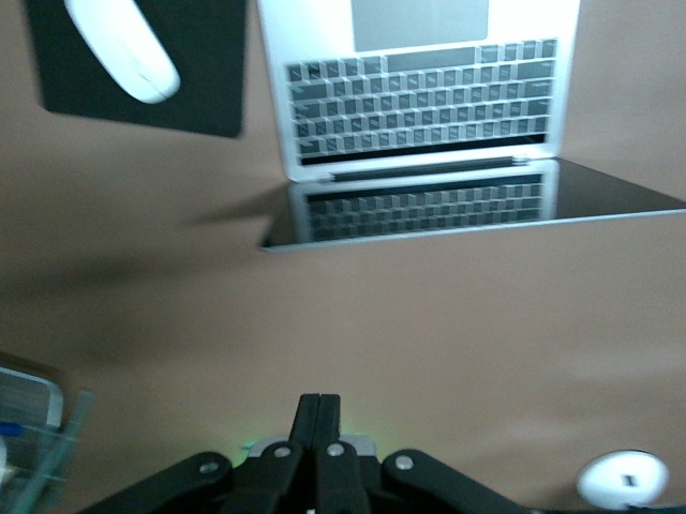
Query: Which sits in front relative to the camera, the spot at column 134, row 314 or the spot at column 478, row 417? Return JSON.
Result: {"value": "spot at column 134, row 314"}
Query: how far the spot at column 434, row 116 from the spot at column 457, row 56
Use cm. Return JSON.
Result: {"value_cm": 6.0}
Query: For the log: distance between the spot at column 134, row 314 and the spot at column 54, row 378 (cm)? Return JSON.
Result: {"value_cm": 17.0}
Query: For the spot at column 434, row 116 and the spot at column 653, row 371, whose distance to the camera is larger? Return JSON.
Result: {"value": "spot at column 653, row 371"}
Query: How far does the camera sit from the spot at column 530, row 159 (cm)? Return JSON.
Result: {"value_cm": 46.4}
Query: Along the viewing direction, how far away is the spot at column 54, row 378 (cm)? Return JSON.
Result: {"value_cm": 57.9}
